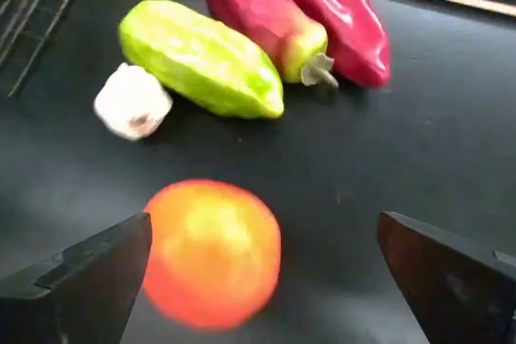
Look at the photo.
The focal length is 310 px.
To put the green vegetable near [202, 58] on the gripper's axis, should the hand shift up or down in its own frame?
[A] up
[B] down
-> A
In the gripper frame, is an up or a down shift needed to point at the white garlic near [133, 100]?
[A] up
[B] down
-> A
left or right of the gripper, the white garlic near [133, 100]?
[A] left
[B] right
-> A
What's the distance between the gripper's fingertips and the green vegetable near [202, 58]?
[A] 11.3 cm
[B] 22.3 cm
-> A
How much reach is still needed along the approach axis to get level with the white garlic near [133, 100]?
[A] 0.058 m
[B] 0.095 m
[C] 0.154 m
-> B
